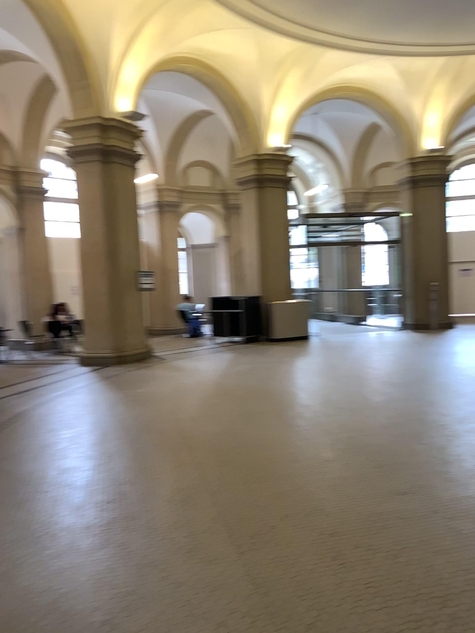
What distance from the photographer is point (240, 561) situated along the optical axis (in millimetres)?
2689

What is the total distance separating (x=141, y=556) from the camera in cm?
279

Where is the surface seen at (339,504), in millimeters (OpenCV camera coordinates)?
(632, 1195, 3312)

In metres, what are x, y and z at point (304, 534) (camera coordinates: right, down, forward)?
(0.37, 1.23, 2.94)

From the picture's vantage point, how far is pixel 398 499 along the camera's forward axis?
336cm

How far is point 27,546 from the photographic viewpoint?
2.95 m

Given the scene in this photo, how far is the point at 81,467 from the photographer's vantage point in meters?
4.20

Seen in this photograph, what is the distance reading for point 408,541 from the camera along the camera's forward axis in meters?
2.83

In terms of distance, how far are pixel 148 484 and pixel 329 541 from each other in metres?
1.48

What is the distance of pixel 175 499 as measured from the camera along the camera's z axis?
3508mm

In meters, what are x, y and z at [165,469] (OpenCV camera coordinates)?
(-0.56, 1.20, 4.08)

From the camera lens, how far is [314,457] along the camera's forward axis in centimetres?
421

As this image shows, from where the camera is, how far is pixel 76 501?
140 inches

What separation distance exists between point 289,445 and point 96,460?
1.63 meters
